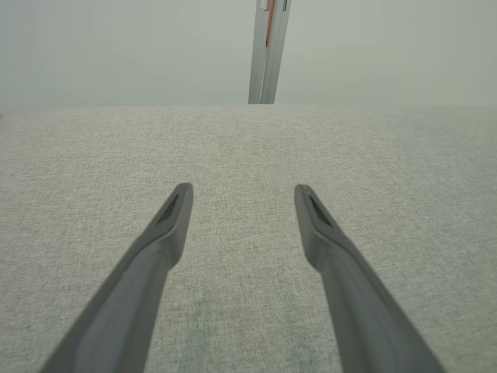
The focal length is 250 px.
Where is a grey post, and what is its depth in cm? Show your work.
Position in the image: (268, 52)
Edges: (252, 49), (282, 53)
Size in the image = sqrt((282 - 252)^2 + (53 - 49)^2) = 30 px
Real size: about 7.8 cm
Depth = focal length * real size / size in the image = 250 * 7.8 / 30 = 65.0 cm
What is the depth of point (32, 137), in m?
0.271
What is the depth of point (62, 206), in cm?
19.0
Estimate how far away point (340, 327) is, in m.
0.064
